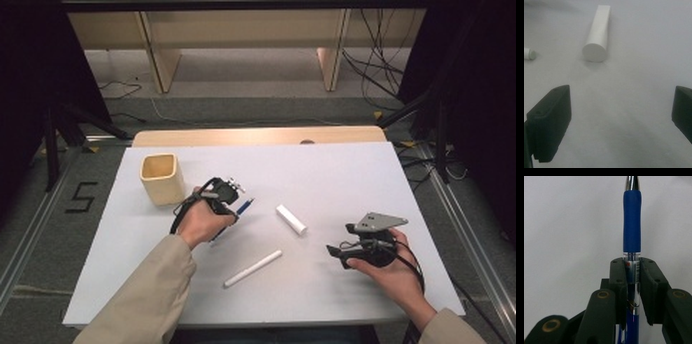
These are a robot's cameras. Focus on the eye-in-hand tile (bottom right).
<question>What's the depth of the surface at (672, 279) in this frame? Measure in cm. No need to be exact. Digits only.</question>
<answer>13</answer>
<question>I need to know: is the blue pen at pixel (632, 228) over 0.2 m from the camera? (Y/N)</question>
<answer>N</answer>
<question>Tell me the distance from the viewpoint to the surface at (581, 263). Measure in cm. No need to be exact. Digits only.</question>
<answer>15</answer>
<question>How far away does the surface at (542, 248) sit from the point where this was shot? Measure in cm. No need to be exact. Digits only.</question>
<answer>15</answer>
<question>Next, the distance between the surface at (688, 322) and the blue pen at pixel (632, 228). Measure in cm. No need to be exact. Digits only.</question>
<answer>6</answer>
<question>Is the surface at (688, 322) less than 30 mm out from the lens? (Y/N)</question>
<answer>N</answer>
